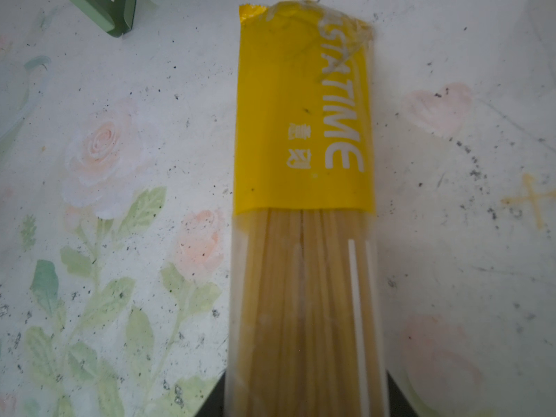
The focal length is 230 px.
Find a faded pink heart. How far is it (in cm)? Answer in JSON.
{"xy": [438, 110], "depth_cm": 13.7}
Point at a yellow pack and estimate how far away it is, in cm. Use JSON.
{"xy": [303, 132], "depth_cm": 9.4}
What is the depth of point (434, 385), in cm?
11.4
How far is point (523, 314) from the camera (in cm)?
10.9
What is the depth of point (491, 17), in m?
0.138
